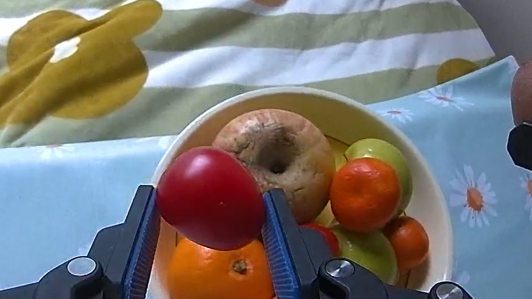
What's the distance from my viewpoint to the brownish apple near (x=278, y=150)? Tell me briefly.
It's roughly 19.1 cm from the lens.
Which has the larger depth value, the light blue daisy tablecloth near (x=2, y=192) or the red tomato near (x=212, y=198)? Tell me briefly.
The light blue daisy tablecloth is deeper.
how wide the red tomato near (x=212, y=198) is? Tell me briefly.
Somewhere near 3.5 cm.
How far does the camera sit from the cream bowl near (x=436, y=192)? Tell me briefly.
Somewhere near 21.9 cm.
